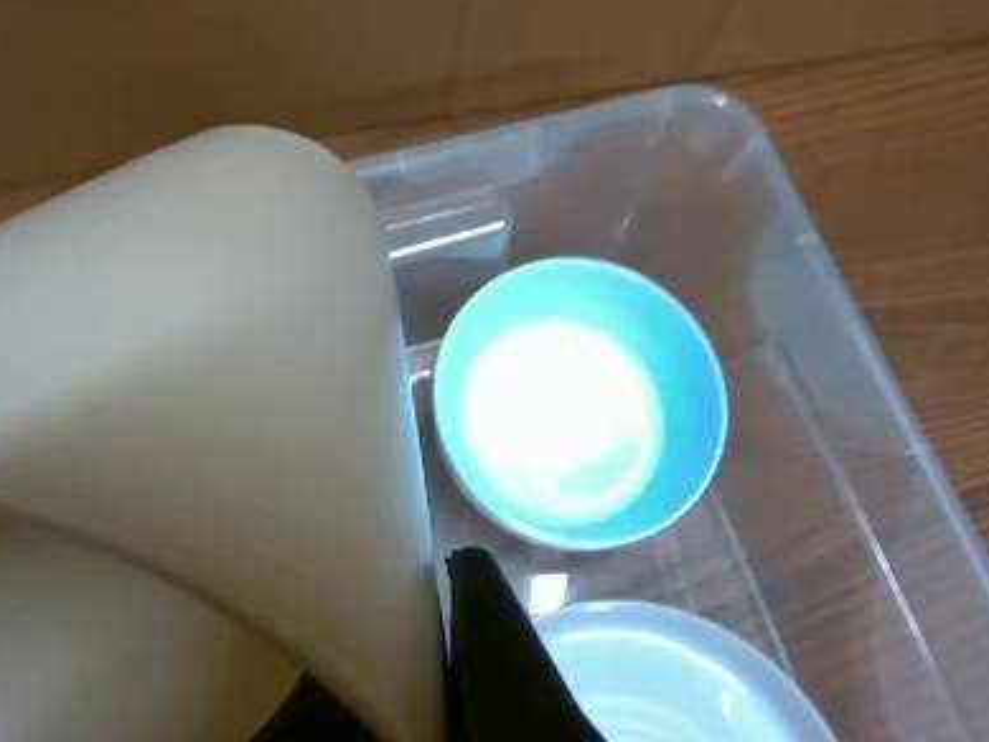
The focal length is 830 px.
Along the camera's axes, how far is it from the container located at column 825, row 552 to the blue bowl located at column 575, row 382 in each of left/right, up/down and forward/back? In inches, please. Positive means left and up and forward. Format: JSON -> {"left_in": 3.8, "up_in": 2.6, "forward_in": 1.3}
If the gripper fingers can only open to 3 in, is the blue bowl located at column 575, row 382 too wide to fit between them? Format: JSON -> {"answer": true}
